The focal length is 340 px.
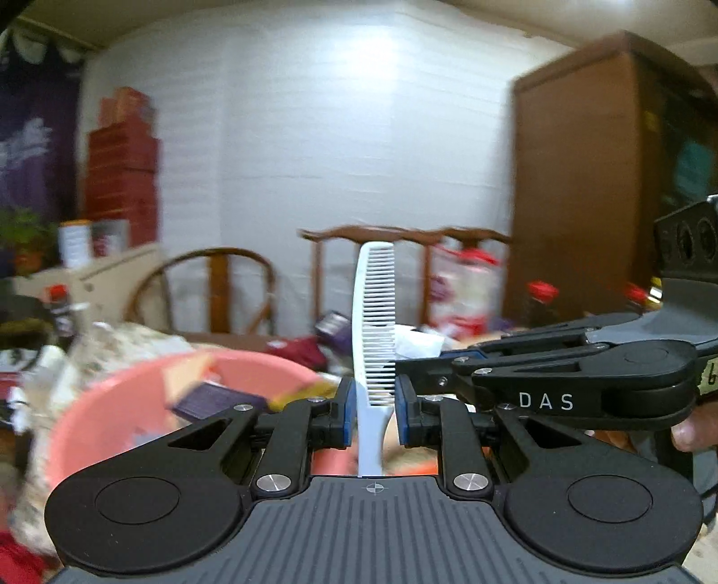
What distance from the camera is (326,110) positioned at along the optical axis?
4.199 feet

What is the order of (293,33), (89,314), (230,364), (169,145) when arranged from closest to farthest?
(230,364)
(89,314)
(293,33)
(169,145)

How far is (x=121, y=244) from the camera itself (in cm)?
103.7

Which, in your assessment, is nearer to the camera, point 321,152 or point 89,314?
point 89,314

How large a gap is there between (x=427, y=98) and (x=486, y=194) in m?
0.543

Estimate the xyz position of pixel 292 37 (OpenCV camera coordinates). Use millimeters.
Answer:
(-367, -1233, 1154)

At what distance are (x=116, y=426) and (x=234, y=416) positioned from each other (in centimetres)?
39.4

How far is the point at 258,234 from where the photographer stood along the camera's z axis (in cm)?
145.6

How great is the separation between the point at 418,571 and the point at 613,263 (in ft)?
3.916

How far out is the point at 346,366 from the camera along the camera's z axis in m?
0.577

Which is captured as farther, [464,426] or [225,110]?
[225,110]

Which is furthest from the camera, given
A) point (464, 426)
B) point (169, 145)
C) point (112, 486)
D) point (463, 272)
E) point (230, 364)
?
point (169, 145)

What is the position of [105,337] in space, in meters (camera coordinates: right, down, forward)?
(-0.547, 0.068, 0.525)

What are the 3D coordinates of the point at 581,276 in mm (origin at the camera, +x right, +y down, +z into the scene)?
(794, -106, 1094)

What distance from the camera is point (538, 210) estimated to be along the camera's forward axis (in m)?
1.341

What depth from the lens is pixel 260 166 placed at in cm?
135.8

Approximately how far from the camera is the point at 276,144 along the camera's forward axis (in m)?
1.327

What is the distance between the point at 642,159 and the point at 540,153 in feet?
1.942

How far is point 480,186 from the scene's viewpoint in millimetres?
1501

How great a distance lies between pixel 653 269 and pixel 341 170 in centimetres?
129.8

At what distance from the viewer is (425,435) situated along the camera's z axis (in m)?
0.096

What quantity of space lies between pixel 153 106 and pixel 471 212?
168.3 centimetres
